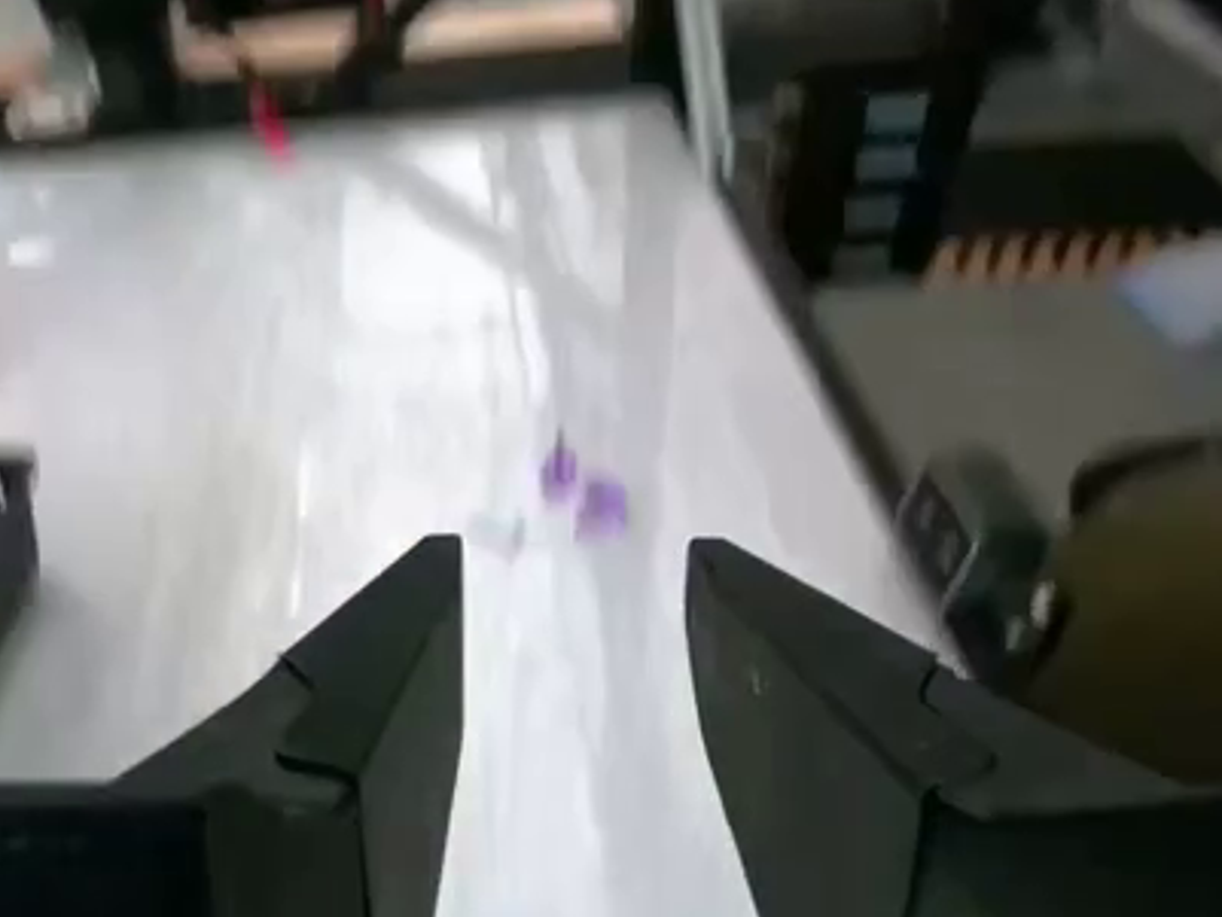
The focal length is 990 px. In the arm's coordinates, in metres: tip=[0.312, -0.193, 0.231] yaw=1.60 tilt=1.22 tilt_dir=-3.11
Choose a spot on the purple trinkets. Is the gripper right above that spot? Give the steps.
Purple trinkets: pixel (601, 507)
Where the gripper would land: below the image
Offset right in the image ≈ 0.037 m
Offset up in the image ≈ 0.222 m
Image right, in the arm's axes = (cos(yaw), sin(yaw)) = (cos(1.60), sin(1.60)) = (-0.029, 1.000)
Image up, in the arm's axes = (-sin(yaw), cos(yaw)) = (-1.000, -0.029)
Move = offset right · image right + offset up · image up = 0.037 · (-0.029, 1.000) + 0.222 · (-1.000, -0.029) = (-0.223, 0.031) m
Goal = tip + move = (0.312, -0.193) + (-0.223, 0.031) = (0.089, -0.162) m
Length of the move = √((-0.223)² + 0.031²) = 0.225 m
Lined up (within 0.02 m)? 0.225 ≥ 0.02, so no
